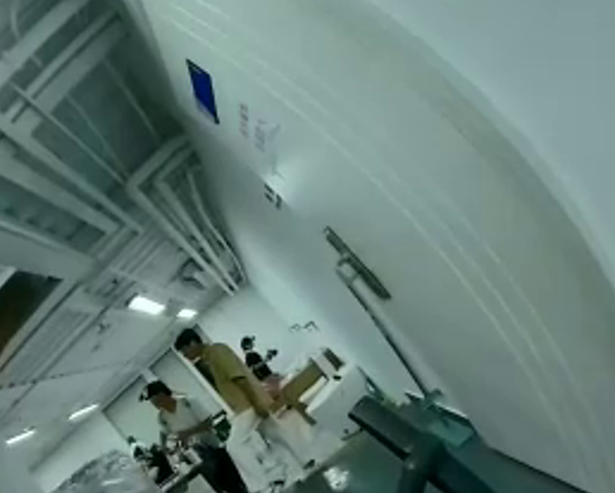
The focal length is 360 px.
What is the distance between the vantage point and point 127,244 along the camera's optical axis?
272.9cm

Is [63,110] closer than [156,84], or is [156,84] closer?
[63,110]

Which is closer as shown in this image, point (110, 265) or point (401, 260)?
point (401, 260)

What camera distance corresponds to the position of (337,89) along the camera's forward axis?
0.84 m

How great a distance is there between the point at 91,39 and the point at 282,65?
102.2 centimetres

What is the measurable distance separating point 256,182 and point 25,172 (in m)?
1.16

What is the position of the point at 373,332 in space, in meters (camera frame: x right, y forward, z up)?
(0.397, 2.165, -0.486)

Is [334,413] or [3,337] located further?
[334,413]

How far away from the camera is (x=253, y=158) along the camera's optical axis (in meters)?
1.50

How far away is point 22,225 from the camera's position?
177.0cm

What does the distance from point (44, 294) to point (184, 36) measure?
217.0cm

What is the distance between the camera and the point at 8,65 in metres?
1.03

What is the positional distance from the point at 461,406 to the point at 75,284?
2754 mm

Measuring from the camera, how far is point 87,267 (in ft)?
8.21

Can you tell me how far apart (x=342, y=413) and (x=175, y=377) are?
202.2cm

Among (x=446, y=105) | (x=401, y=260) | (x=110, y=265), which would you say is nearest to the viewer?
(x=446, y=105)

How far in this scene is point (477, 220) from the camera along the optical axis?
777 mm

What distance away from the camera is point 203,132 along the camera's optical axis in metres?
1.93

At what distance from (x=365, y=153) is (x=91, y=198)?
6.004 feet

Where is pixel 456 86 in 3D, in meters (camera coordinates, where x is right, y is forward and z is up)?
(0.239, 0.597, 0.252)

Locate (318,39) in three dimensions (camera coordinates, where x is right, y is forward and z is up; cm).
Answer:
(4.0, 75.1, 41.9)

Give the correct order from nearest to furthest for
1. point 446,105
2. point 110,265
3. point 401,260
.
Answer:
point 446,105, point 401,260, point 110,265

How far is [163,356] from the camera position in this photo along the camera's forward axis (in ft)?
13.27
